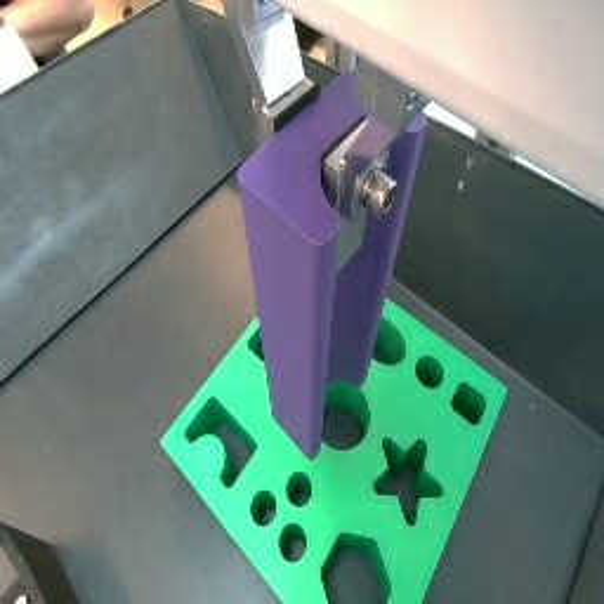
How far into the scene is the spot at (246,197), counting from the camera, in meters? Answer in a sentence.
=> The camera is separated from the spot at (246,197) by 0.118 meters.
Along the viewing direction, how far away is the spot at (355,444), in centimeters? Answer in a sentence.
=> Along the camera's viewing axis, the spot at (355,444) is 36.9 centimeters out.
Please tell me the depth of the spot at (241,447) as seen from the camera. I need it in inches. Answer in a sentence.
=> The distance from the camera to the spot at (241,447) is 14.7 inches.
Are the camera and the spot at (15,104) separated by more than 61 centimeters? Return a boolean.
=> False
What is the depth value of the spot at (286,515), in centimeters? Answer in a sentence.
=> The distance from the camera to the spot at (286,515) is 30.0 centimeters.
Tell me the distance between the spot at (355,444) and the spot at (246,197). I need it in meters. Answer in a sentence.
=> From the spot at (355,444) to the spot at (246,197) it is 0.294 meters.
